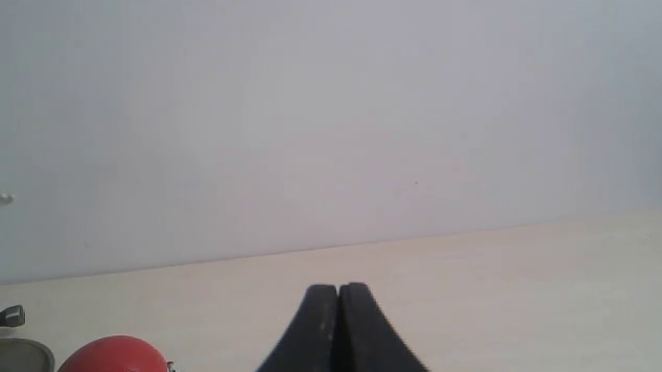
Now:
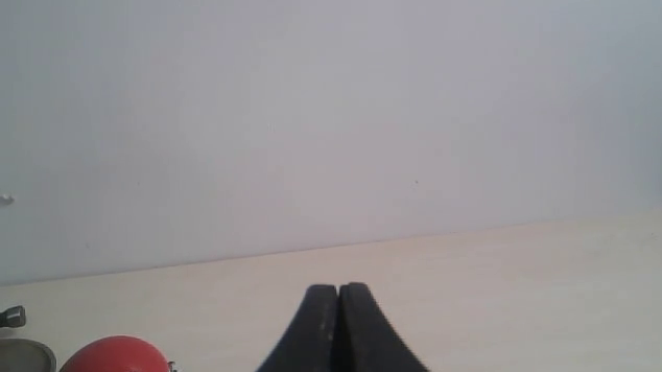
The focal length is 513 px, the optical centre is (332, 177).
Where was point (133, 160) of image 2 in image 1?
[132, 160]
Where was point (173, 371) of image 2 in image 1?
[172, 371]
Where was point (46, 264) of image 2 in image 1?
[45, 264]
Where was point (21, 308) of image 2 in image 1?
[20, 308]
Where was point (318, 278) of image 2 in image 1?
[318, 278]
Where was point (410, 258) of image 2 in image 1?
[410, 259]
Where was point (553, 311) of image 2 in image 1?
[553, 312]
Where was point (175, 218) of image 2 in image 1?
[175, 218]
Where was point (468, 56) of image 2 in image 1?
[468, 57]
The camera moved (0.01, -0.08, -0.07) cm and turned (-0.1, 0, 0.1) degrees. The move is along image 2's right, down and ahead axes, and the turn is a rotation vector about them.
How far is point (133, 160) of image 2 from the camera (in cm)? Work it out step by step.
In image 1: (132, 160)
Lens distortion: small
With the camera's turn undone = (132, 160) rotated by (0.1, 0, -0.1) degrees = (132, 159)
Disparity in x = 132 - 133 = -1 px, too small to triangulate
Depth by eye ~ 70.1 cm
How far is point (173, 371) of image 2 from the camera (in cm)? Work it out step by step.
In image 1: (172, 371)
Lens distortion: small
With the camera's turn undone = (172, 371) rotated by (0.1, 0, -0.1) degrees = (172, 370)
Disparity in x = 172 - 173 = -1 px, too small to triangulate
Depth by eye ~ 46.5 cm
